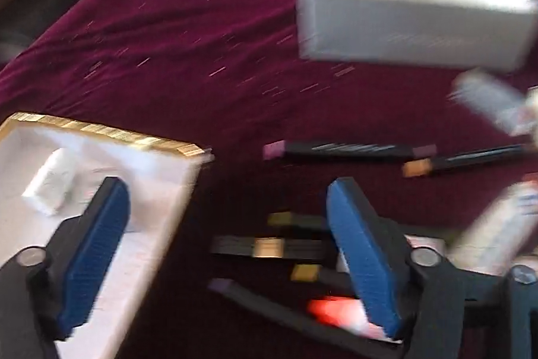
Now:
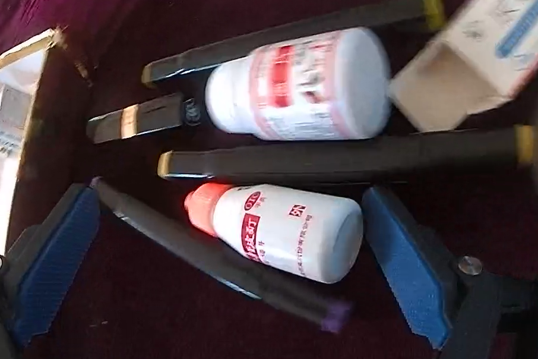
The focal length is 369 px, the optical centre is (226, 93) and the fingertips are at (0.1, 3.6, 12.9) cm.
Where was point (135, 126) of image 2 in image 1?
[276, 252]
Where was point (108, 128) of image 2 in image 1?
[239, 246]
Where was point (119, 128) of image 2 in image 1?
[250, 249]
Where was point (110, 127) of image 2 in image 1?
[241, 246]
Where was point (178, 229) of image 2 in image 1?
[307, 318]
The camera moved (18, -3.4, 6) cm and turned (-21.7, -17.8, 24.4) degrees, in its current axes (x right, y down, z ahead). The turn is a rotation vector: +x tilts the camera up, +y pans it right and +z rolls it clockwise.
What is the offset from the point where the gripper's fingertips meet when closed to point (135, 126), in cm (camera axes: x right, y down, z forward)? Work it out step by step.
Match in image 1: (276, 252)
Lens distortion: noticeable, but triangulation still works here
With the camera's turn undone = (276, 252) rotated by (21.7, 17.8, -24.4) degrees = (428, 55)
Disparity in x = 428 - 135 = 293 px
Pixels from centre = 428 - 226 = 202 px
Depth = (focal length · move right - pixels from centre · move ahead) / disparity = (369 · 18 - 202 · 6) / 293 = (6642 - 1212) / 293 = 5430 / 293 = 18.5 cm
Right of the camera = (x - centre x) · depth / focal length = (135 - 226) · 18.5 / 369 = -4.6 cm
Down from the camera = (y - centre y) · depth / focal length = (126 - 93) · 18.5 / 369 = 1.7 cm
From the fingertips = (right, down, depth) - fingertips = (-4.6, 1.7, 18.5) - (0.1, 3.6, 12.9) = (-4.7, -1.9, 5.6) cm
Would the fingertips close on that exact spot? no
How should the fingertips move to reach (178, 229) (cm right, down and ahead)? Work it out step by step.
Match in image 1: (307, 318)
Lens distortion: too large to triangulate
Estimated depth ≈ 14.5 cm
Right of the camera ≈ -2.0 cm
Down from the camera ≈ 5.7 cm
From the fingertips = (right, down, depth) - fingertips = (-2.0, 5.7, 14.5) - (0.1, 3.6, 12.9) = (-2.1, 2.1, 1.6) cm
Would the fingertips close on that exact spot? no
